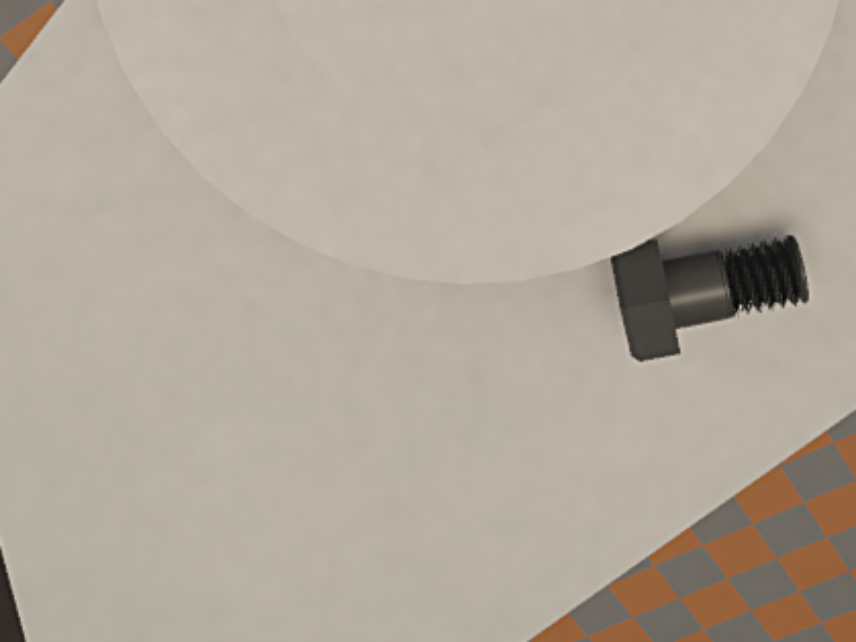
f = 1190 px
### What's the horizontal offset of the bolt from the tool tip in this view in millimeters?
right: 50 mm

### What's the horizontal offset of the point at (585, 330) from the tool tip in this view in millimeters?
right: 21 mm

### What's the horizontal offset of the point at (17, 7) from the tool tip in this view in millimeters?
left: 129 mm

